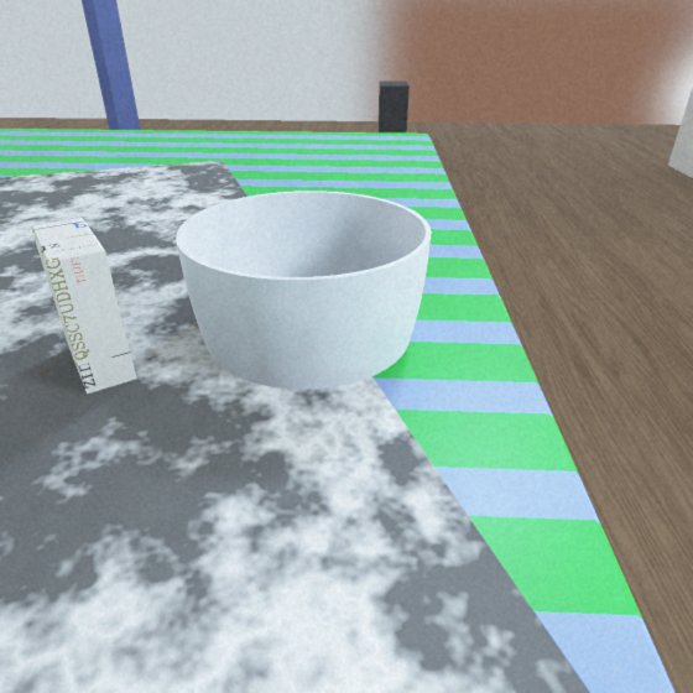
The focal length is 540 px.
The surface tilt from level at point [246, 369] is 79°.
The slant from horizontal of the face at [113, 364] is 90°.
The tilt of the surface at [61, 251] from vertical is 88°.
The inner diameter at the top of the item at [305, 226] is 10.8 cm.
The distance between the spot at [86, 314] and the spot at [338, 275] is 9.9 cm.
